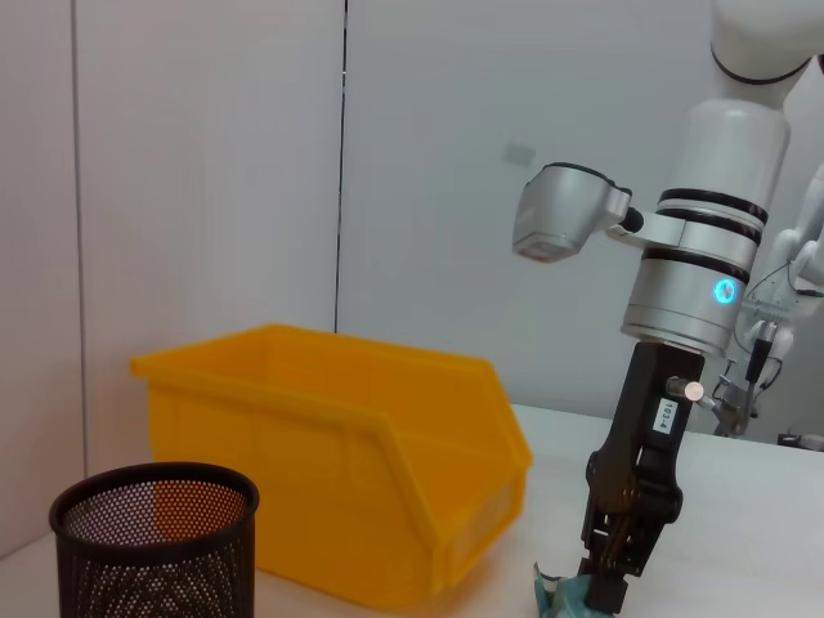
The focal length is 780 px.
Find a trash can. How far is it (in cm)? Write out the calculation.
Position in the image: (157, 567)
Edges: (57, 540), (254, 540)
Apparent span = 254 - 57 = 197 px
Real span ~ 7.4 cm
Distance from the camera = focal length * real span / apparent span = 780 * 7.4 / 197 = 29.3 cm
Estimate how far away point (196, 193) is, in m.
0.615
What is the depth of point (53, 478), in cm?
50.6
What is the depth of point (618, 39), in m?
0.764
